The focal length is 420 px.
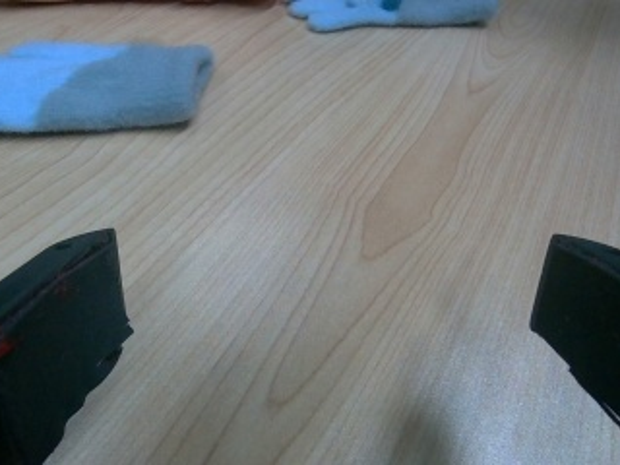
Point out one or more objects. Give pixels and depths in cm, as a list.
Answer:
- grey cuff (61, 92): 17.9 cm

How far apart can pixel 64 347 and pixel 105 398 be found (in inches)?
2.02

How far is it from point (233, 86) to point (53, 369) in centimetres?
17.7

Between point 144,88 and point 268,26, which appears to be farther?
point 268,26

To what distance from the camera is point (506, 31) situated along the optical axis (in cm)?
28.0

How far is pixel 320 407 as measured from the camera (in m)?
0.114

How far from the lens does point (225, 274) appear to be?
0.139 meters

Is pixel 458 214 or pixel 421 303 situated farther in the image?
pixel 458 214

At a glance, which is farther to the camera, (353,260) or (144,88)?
(144,88)

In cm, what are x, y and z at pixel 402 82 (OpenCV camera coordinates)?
(4.9, -8.1, 22.8)

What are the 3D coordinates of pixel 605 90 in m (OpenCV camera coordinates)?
(0.162, -0.078, 0.238)

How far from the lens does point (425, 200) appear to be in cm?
17.0

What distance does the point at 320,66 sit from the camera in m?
0.232

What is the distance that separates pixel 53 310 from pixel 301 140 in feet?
0.460

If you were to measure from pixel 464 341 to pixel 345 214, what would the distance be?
0.199 ft

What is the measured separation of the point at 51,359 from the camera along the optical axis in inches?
2.50

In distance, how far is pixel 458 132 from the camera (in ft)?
0.663

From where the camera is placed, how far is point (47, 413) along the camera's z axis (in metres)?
0.063
